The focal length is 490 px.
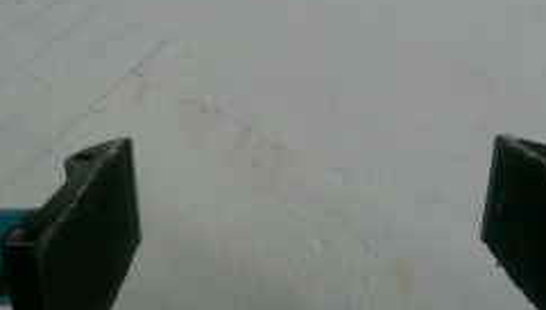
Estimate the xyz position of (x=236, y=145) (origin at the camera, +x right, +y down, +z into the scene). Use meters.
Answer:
(-0.013, -0.003, 0.178)

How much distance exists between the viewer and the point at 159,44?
8.15 inches

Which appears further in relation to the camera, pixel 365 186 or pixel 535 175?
pixel 365 186

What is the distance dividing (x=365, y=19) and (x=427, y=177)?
8.9cm

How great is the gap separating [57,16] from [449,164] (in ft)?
0.573

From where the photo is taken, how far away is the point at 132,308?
14.0 centimetres

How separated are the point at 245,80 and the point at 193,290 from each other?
0.293 feet

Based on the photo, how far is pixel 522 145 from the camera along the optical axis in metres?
0.093

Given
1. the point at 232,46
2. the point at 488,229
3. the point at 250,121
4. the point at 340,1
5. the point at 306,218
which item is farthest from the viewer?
the point at 340,1

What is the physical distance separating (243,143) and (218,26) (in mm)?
67

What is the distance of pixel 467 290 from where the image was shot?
0.152 meters

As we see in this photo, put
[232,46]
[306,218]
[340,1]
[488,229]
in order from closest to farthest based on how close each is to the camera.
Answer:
[488,229] → [306,218] → [232,46] → [340,1]

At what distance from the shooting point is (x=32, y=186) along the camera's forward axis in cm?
16.0

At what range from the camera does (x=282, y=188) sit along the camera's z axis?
0.168 meters

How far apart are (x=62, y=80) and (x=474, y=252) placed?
16.2cm

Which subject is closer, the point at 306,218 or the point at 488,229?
the point at 488,229

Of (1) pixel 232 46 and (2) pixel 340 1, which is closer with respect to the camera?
(1) pixel 232 46

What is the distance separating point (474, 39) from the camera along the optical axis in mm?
226

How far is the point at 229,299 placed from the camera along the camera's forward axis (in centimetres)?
14.4

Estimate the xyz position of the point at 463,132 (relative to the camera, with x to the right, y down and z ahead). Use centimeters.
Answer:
(7.3, -0.9, 19.2)

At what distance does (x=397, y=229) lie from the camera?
0.536 ft

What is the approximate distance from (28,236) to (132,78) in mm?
138

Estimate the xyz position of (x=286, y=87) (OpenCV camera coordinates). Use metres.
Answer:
(0.005, -0.027, 0.198)
